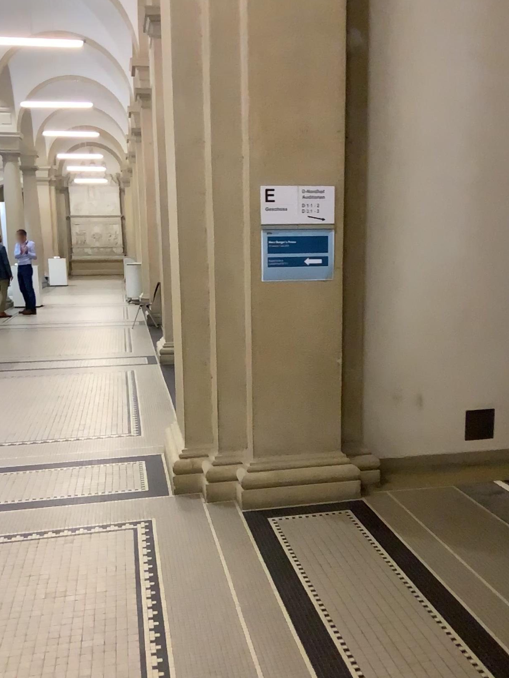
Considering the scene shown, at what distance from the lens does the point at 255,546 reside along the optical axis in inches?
130

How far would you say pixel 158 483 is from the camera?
4144mm

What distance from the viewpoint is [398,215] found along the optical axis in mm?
4129

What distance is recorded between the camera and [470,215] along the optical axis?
422 centimetres

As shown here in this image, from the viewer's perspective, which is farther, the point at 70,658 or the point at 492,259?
the point at 492,259

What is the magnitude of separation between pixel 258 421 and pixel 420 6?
8.62 feet

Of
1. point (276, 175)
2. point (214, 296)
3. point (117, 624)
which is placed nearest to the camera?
point (117, 624)

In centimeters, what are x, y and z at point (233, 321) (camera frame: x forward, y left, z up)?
(390, 13, 10)

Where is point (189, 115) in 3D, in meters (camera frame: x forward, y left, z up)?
(3.84, 0.37, 1.28)

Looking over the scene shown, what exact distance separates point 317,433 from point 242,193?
1.45 m

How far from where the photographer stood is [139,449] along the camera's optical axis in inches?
189

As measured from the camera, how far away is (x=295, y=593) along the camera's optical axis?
9.35 feet

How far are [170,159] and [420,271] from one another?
1686 millimetres

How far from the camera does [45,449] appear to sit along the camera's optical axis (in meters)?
4.81

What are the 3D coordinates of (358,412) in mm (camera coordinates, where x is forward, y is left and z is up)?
(4243, -665, -471)

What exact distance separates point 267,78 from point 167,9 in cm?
77

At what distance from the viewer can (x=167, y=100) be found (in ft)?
12.8

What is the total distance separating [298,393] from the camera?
3.85m

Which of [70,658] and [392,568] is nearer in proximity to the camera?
[70,658]

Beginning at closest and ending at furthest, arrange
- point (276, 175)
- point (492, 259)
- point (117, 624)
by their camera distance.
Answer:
point (117, 624) → point (276, 175) → point (492, 259)

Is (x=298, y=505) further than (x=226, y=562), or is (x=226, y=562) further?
(x=298, y=505)

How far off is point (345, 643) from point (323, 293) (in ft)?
6.27

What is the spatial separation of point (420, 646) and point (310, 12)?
3.10m
